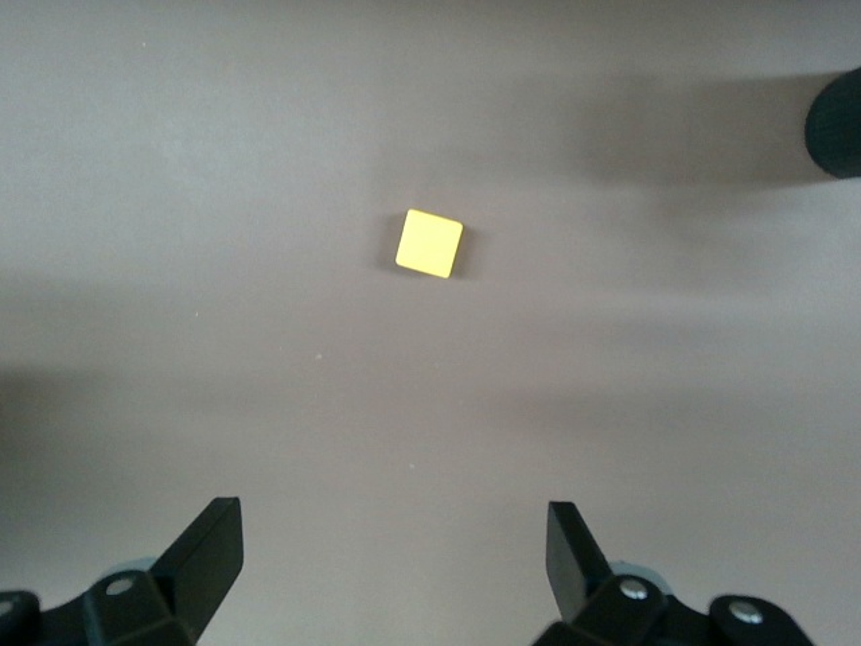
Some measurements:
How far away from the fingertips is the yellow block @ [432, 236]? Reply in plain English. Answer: Roughly 33 centimeters.
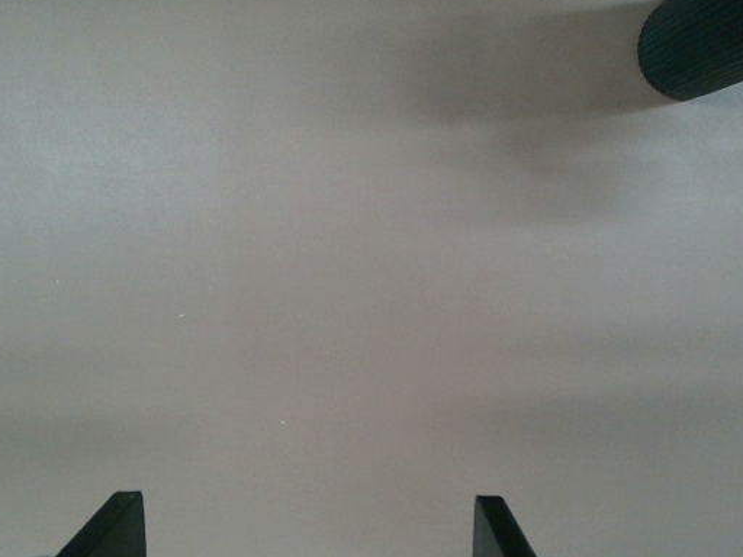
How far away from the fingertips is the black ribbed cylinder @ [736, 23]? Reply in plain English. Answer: Roughly 44 centimeters.
